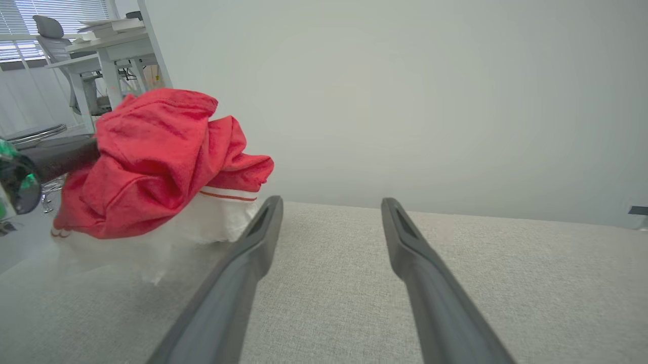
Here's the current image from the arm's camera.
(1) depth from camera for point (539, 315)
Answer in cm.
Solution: It's about 24.0 cm away.
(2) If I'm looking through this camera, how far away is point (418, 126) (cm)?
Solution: The depth is 54.9 cm.
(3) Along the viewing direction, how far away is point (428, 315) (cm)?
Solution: Estimated at 6.4 cm.
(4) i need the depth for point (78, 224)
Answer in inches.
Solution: I'd say 7.2 in.
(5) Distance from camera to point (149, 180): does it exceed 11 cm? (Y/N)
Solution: Y
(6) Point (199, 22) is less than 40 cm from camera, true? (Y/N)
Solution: N
